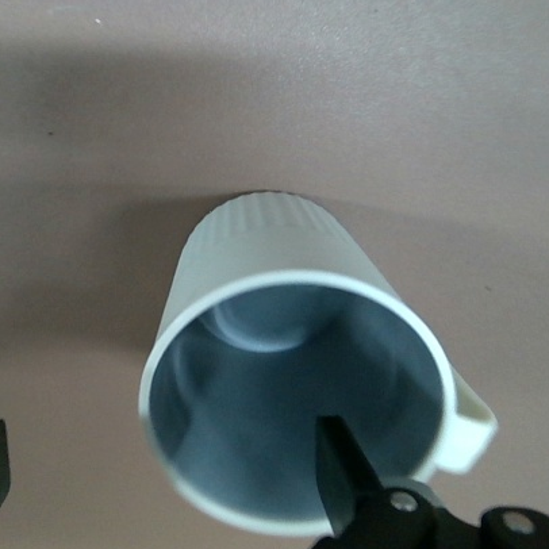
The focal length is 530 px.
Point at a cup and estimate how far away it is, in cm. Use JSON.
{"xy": [285, 330], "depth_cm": 23.4}
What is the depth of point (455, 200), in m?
0.213
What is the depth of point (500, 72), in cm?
19.6
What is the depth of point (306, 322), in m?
0.232
